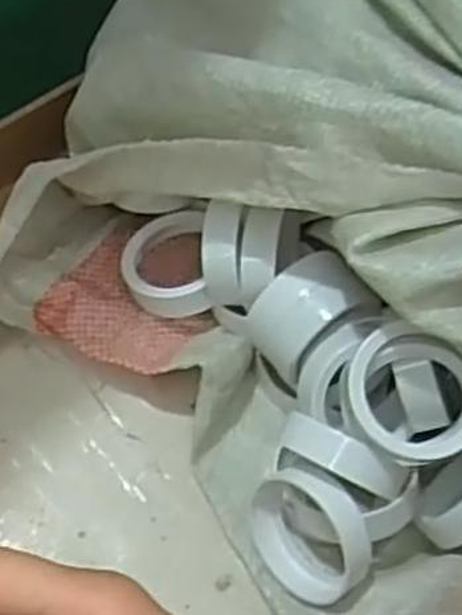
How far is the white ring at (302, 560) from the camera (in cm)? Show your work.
Edges: (310, 472), (310, 604)
True size ≈ 5.3 cm
Apparent size = 604 - 472 = 132 px
Focal length ≈ 890 px
Depth = focal length · true size / apparent size = 890 · 5.3 / 132 = 35.7 cm
